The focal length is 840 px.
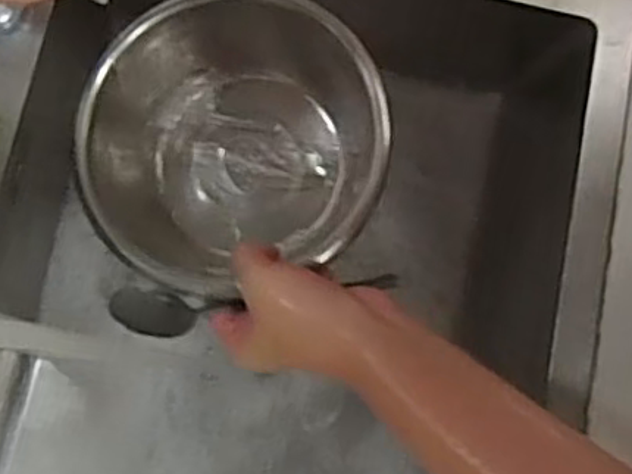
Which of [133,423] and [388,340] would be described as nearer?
[388,340]

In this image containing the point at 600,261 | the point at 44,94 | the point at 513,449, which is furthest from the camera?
the point at 44,94

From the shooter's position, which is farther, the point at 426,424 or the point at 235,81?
the point at 235,81

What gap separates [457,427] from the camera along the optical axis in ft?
1.355

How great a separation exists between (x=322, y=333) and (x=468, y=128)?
12.84 inches

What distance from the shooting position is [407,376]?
0.428 m

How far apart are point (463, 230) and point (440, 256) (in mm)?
30

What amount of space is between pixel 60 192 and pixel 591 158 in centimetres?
39.4

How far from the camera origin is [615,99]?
55.7 centimetres

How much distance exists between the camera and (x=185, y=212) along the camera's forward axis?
23.66 inches

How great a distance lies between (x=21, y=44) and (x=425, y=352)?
31.6cm

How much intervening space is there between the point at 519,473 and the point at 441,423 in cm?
3.9

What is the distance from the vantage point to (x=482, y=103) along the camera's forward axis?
0.718 meters

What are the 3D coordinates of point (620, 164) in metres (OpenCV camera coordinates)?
(0.193, -0.048, 0.556)

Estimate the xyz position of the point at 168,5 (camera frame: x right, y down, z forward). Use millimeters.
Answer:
(-92, -144, 508)

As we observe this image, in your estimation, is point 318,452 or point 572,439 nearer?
point 572,439

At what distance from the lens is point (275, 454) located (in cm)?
68.6

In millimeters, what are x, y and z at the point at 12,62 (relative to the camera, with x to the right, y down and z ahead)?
(-195, -112, 518)

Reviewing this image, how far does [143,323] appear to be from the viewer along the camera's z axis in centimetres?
48.1

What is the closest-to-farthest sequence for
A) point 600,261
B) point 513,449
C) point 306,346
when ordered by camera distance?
point 513,449 → point 306,346 → point 600,261

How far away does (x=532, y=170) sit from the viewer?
68.0 centimetres

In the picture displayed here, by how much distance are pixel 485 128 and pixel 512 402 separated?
0.342 metres

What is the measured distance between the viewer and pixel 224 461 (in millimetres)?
676
